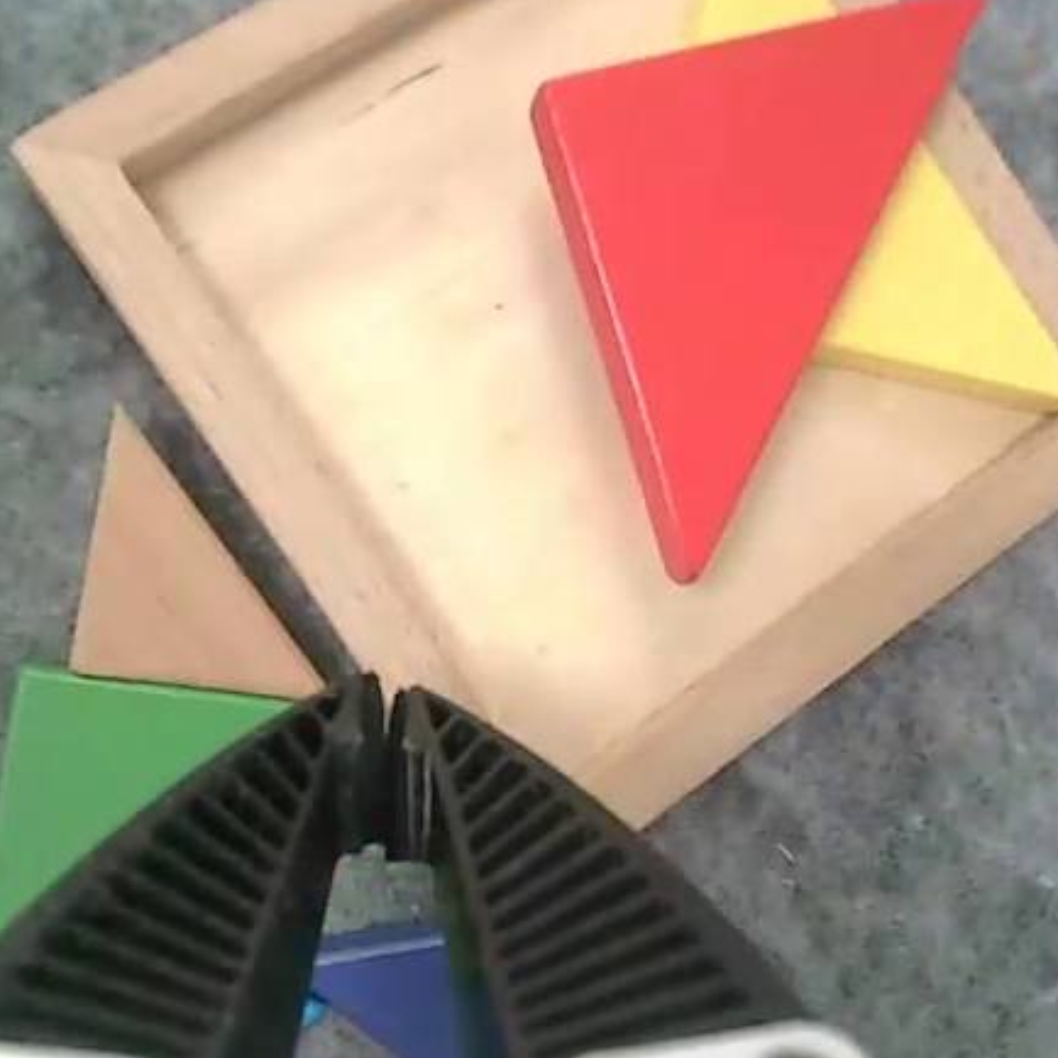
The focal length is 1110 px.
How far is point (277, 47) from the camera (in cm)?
16.1
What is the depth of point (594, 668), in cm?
16.6
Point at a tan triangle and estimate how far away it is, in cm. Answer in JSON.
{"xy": [169, 609], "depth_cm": 15.2}
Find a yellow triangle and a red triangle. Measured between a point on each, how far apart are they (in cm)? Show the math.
Yellow triangle: pixel (929, 311), depth ≈ 17.3 cm
Red triangle: pixel (724, 172), depth ≈ 16.1 cm
Difference across the image ≈ 3.9 cm
Depth difference = 17.3 − 16.1 = 1.2 cm
Total distance = √(difference across the image² + depth difference²) = √(3.9² + 1.2²) = 4.1 cm
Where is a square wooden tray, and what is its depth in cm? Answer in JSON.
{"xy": [306, 206], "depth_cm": 16.6}
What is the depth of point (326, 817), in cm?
11.5
